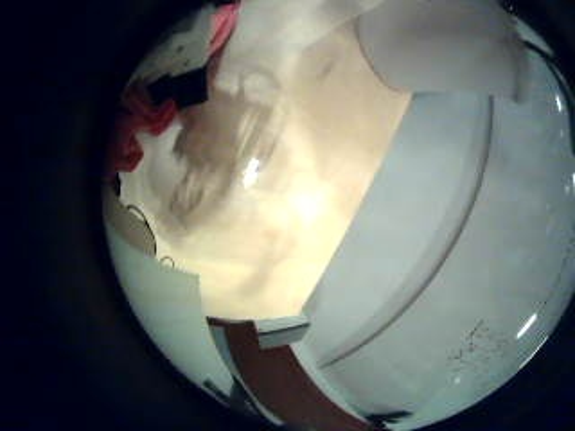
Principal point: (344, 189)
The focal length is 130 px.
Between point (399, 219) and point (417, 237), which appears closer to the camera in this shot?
point (417, 237)

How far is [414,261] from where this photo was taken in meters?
0.498

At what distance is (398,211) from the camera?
610mm

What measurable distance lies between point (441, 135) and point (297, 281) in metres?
0.775

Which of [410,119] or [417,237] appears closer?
[417,237]

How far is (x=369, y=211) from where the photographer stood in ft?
2.348

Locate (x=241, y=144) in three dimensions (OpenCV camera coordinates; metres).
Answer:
(-0.103, -0.045, 0.109)

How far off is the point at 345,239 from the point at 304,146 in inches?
28.11

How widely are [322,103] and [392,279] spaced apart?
69.4 cm

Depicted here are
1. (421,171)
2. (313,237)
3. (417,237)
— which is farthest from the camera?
(421,171)

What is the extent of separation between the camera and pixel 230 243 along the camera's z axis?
0.128 m

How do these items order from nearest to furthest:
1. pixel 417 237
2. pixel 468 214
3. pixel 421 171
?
pixel 468 214, pixel 417 237, pixel 421 171

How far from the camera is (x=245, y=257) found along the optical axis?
14.4cm

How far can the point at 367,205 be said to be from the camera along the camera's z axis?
0.732 meters

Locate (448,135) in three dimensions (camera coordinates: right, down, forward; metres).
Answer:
(0.492, -0.259, 0.514)

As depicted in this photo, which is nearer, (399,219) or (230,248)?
(230,248)

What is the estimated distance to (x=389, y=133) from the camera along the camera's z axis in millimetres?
222

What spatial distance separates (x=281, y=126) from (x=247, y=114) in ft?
0.125

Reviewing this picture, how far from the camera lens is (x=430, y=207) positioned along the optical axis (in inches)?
20.30

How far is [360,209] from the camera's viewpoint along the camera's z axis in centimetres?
75.8

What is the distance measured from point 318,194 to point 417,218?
51.8 centimetres

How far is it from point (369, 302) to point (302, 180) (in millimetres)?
740

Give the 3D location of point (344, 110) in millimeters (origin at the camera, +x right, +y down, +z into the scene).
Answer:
(-1, -103, 160)
